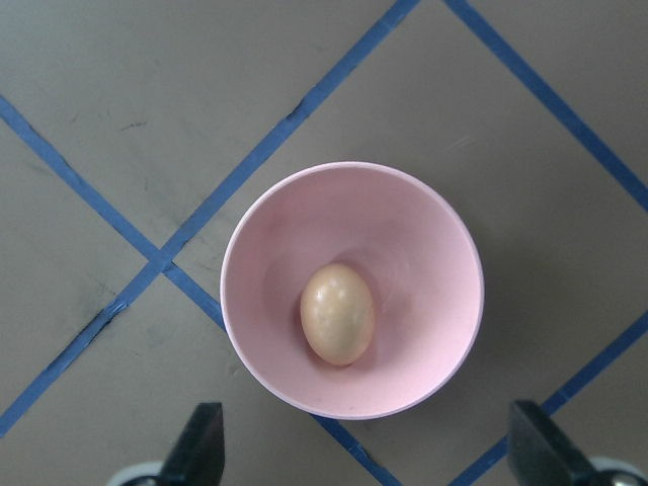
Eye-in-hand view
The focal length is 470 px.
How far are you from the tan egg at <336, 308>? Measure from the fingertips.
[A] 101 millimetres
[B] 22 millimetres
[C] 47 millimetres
[A]

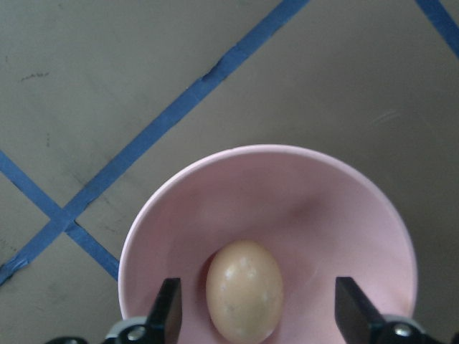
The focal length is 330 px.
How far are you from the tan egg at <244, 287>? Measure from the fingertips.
12 millimetres

